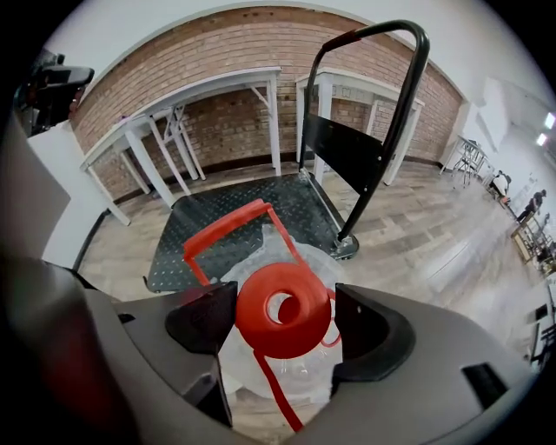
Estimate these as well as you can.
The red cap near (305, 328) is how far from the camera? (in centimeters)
Approximately 7 centimeters.

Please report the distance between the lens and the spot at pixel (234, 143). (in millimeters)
Approximately 1070 millimeters.

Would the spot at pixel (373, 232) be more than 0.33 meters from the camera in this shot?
Yes.

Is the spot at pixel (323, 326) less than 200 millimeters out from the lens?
Yes.

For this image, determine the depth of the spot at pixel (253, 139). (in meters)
Approximately 1.08 meters.

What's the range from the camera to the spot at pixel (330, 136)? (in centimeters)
Approximately 37 centimeters.

